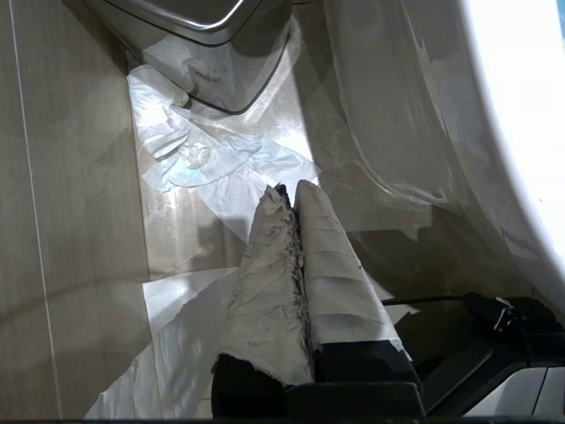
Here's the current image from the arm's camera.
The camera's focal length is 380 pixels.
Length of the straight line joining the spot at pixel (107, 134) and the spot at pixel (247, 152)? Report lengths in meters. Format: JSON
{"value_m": 0.209}
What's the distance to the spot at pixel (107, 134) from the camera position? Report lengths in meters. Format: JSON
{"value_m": 0.519}
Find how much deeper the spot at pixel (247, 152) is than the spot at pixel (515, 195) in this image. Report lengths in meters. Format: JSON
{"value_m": 0.410}
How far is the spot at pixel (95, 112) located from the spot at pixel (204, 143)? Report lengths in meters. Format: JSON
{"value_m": 0.166}
